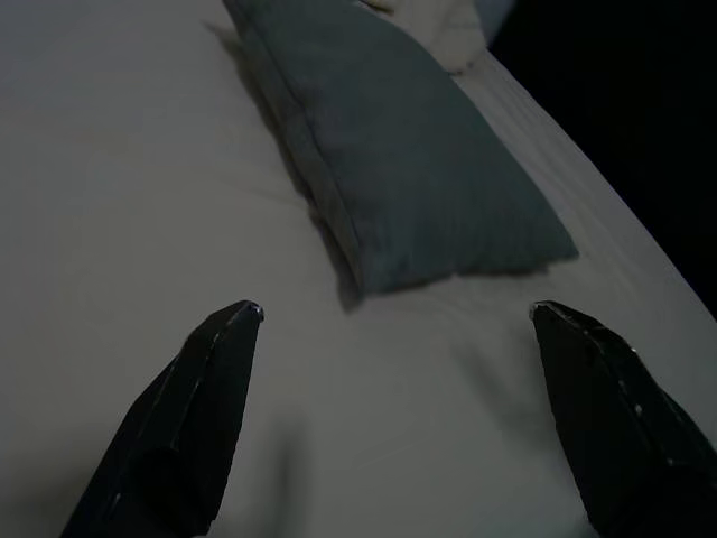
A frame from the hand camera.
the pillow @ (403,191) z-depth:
14 inches
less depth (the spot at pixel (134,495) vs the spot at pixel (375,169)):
The spot at pixel (134,495)
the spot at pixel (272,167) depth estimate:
15 inches
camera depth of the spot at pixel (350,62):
16 inches
